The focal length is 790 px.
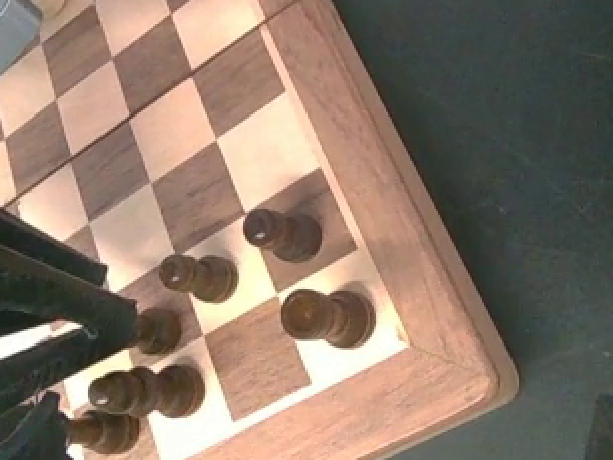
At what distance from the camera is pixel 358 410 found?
232 millimetres

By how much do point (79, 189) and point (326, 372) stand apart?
124 mm

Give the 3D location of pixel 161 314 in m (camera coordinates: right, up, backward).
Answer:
(-0.048, -0.028, -0.266)

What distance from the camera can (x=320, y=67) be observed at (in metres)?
0.255

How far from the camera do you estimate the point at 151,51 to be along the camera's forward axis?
292 millimetres

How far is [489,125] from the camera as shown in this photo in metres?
0.251

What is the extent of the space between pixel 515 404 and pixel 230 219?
0.106 m

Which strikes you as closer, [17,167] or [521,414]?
[521,414]

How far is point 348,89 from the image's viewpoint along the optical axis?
249 millimetres

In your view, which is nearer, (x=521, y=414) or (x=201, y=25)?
(x=521, y=414)

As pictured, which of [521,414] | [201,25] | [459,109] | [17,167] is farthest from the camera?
[17,167]

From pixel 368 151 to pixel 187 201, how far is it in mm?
68

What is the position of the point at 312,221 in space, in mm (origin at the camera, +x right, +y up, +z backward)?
(2, 3, -246)

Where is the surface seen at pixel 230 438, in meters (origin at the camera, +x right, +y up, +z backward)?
(-0.024, -0.065, -0.251)

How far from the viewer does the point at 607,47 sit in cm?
23.7

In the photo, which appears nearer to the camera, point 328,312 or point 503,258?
point 328,312

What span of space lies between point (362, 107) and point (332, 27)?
3.5 centimetres

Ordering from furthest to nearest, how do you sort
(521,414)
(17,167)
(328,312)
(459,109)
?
1. (17,167)
2. (459,109)
3. (521,414)
4. (328,312)

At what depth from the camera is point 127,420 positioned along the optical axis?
0.265 metres

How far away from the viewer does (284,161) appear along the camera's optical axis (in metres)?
0.256

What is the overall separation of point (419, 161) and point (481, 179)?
22mm

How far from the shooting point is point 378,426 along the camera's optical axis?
0.748 feet

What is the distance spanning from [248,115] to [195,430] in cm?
10.5
